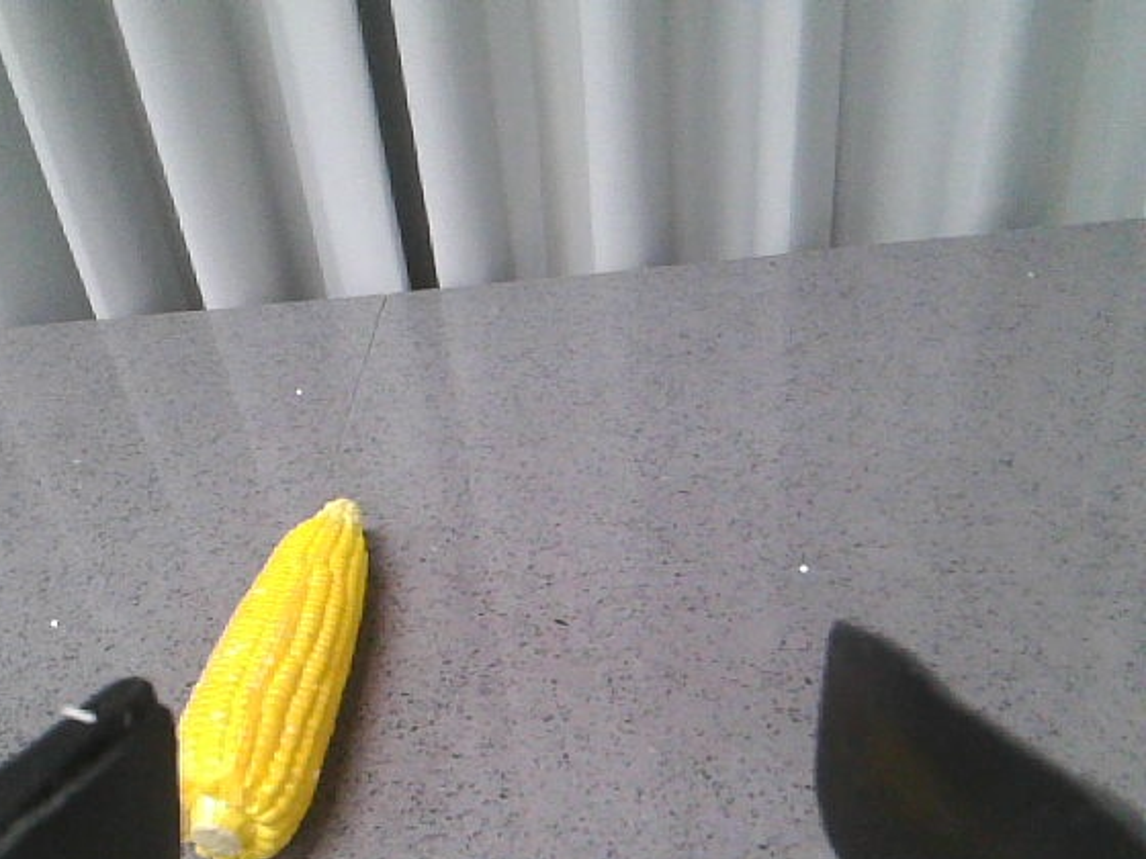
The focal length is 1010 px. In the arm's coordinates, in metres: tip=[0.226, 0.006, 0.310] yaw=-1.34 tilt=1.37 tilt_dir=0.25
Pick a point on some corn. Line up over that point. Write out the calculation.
Corn: at (256, 720)
Where the gripper would land: below the picture
Gap right in the picture: about -0.103 m
Gap up in the picture: about 0.158 m
Picture right, in the arm's axes = (cos(yaw), sin(yaw)) = (cos(-1.34), sin(-1.34)) = (0.229, -0.973)
Picture up, in the arm's axes = (-sin(yaw), cos(yaw)) = (0.973, 0.229)
Move = gap right * picture right + gap up * picture up = -0.103 * (0.229, -0.973) + 0.158 * (0.973, 0.229) = (0.130, 0.136) m
Goal = tip + move = (0.226, 0.006) + (0.130, 0.136) = (0.356, 0.142) m
Length of the move = sqrt(0.130^2 + 0.136^2) = 0.188 m
Lined up already (within 0.02 m)? 0.188 >= 0.02, so no
